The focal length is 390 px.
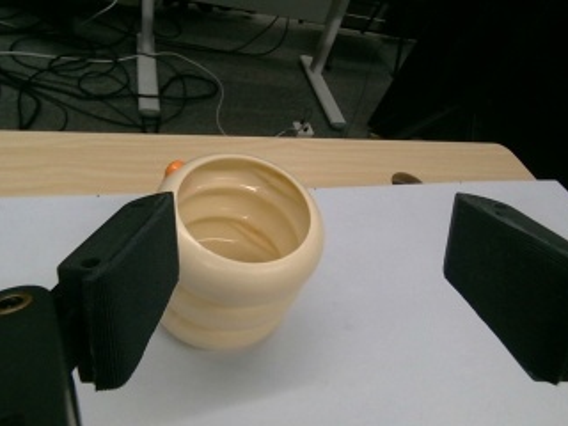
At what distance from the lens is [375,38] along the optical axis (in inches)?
89.14

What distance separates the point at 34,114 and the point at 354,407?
4.388ft

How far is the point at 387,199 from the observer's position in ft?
1.36

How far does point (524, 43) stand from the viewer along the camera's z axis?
44.51 inches

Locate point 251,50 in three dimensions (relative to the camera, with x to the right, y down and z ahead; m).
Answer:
(-0.151, -0.751, 1.770)

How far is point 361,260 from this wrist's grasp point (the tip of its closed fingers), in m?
0.25

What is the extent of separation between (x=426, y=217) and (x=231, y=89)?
4.268ft

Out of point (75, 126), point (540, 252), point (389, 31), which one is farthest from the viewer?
point (389, 31)

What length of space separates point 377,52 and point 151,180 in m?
2.08

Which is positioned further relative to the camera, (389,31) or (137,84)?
(389,31)

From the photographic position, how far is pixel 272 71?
1.72m

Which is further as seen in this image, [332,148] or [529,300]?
[332,148]

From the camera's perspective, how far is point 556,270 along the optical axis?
0.07m

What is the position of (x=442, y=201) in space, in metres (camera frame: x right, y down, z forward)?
(0.183, -0.013, 0.439)

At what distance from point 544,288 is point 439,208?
37.5 centimetres

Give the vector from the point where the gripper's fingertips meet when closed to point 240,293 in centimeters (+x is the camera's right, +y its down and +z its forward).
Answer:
(-3.4, 3.6, 8.8)

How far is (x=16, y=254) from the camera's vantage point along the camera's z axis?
0.27 meters

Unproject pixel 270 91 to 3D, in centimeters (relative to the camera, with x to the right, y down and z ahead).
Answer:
(-5.5, -51.5, 162.4)

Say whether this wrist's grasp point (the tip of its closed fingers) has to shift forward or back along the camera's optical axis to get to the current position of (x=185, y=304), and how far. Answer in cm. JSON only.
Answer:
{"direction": "forward", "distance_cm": 10.7}

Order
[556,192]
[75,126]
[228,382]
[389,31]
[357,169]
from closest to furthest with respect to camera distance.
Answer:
1. [228,382]
2. [357,169]
3. [556,192]
4. [75,126]
5. [389,31]

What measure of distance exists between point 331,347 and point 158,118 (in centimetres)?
122.2

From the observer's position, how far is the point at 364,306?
32.0 cm

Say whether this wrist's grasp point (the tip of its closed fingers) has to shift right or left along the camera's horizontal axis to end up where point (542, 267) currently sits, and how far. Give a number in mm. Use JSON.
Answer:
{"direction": "right", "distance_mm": 39}

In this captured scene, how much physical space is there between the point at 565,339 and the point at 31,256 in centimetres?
30.2

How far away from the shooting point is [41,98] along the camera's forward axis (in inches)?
49.42

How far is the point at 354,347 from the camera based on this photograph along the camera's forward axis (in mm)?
294
